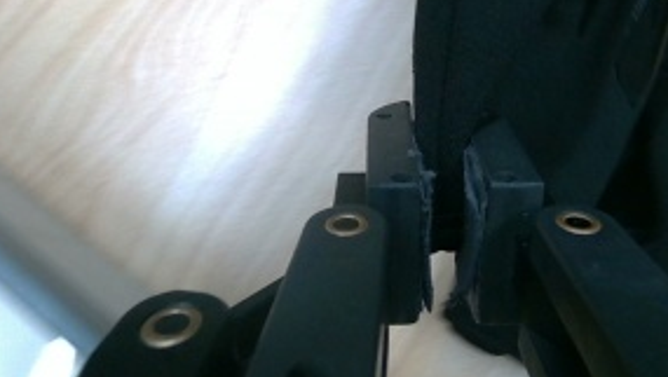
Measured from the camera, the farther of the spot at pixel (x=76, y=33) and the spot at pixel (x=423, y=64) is the spot at pixel (x=76, y=33).
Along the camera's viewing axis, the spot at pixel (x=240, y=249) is 18.7 cm out.
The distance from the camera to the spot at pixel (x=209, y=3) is 21.1 cm.
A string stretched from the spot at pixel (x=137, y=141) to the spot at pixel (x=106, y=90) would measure 2.6 cm.
